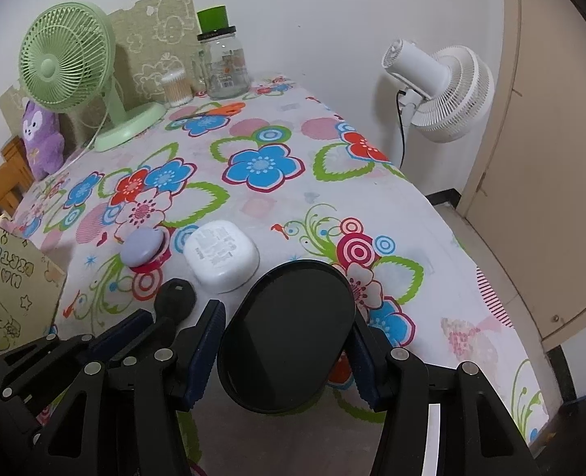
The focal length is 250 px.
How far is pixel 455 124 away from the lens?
42.7cm

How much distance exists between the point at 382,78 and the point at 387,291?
2.279 ft

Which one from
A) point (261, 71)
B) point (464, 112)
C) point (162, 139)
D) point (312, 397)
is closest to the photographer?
point (312, 397)

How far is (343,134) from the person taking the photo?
275 mm

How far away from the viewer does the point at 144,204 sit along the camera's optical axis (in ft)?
0.743

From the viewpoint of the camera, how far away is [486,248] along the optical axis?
3.187 feet

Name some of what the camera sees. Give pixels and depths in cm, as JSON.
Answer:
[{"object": "black oval tray", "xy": [287, 334], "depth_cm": 10.0}]

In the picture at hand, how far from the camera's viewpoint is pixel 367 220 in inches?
7.31

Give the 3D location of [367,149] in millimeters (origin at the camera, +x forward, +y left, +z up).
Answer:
(251, -80, 95)

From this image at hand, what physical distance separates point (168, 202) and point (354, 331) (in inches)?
8.22

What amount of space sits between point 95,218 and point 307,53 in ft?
1.888

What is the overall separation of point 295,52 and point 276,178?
473 millimetres

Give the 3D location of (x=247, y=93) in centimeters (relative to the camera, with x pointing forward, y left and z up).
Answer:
(41.2, 8.3, 27.2)

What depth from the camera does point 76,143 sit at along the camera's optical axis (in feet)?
1.427

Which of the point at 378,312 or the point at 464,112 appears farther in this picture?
the point at 464,112

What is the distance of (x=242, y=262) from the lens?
0.496 ft

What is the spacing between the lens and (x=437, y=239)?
0.169m

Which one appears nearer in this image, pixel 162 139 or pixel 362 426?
pixel 362 426
